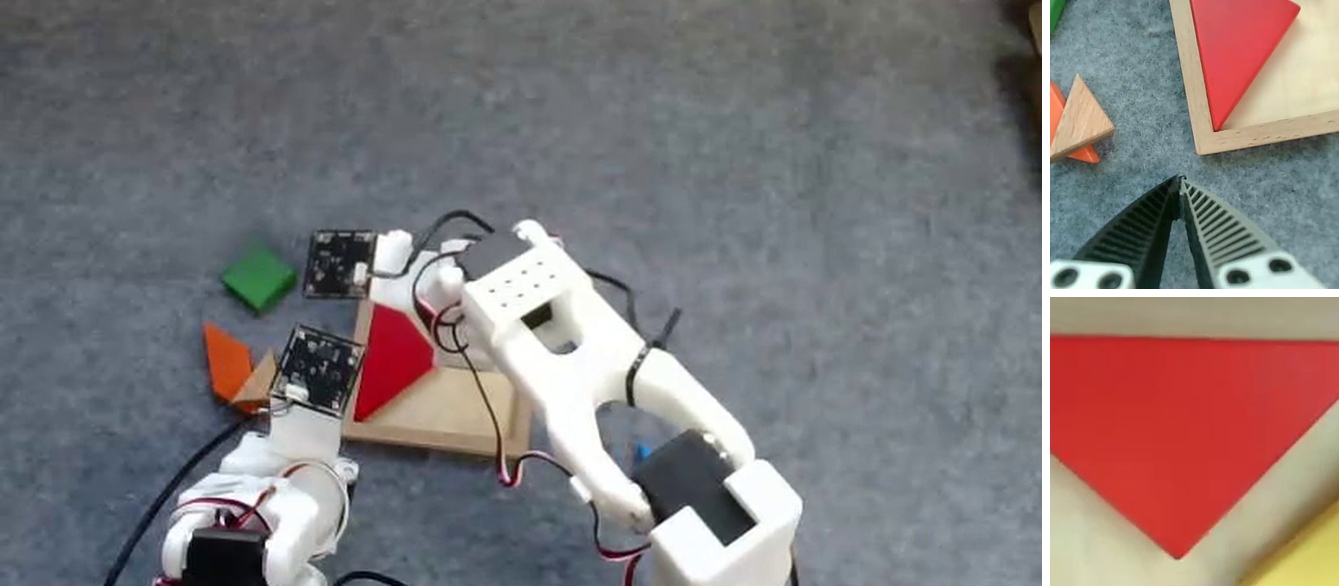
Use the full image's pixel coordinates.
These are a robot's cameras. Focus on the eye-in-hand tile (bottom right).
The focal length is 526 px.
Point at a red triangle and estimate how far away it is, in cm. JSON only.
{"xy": [1159, 423], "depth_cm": 11.5}
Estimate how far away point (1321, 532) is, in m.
0.128
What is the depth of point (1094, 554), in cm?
12.9
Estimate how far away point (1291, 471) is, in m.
0.131
